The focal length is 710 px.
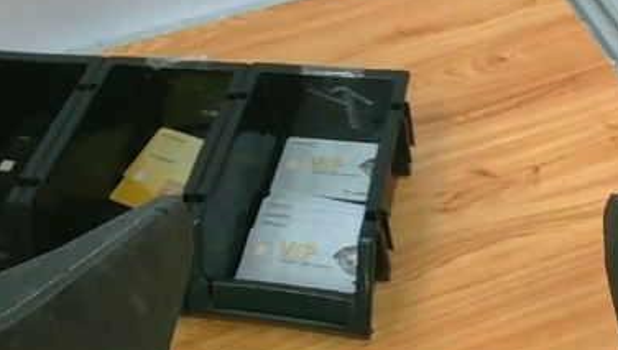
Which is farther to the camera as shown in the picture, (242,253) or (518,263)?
(242,253)

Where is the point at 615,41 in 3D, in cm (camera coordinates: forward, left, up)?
(60.1, -27.7, 12.0)

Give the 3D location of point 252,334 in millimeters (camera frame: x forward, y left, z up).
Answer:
(485, 36, -106)

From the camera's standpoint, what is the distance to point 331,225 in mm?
513

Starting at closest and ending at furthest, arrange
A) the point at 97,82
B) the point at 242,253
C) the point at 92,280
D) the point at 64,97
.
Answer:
the point at 92,280
the point at 242,253
the point at 97,82
the point at 64,97

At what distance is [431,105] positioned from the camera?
1.894 feet

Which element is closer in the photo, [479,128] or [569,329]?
[569,329]

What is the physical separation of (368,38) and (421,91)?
85mm

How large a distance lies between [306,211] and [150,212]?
38.7 centimetres

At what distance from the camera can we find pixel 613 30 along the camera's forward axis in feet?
2.007

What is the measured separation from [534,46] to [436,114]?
115 mm

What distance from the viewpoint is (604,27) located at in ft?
2.020

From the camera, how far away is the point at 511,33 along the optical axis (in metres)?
0.611

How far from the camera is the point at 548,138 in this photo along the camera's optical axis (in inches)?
20.99

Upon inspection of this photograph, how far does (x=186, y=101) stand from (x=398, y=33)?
7.94 inches

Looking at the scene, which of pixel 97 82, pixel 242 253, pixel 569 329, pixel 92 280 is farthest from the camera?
pixel 97 82

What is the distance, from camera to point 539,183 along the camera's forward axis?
509 millimetres

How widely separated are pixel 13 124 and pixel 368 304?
37.7 centimetres

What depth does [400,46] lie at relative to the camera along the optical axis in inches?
24.69

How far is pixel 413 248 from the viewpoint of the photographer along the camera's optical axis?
499 millimetres

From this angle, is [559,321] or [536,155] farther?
[536,155]

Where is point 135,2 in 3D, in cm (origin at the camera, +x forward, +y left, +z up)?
(69.4, 16.4, 16.7)

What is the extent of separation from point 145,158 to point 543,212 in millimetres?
317
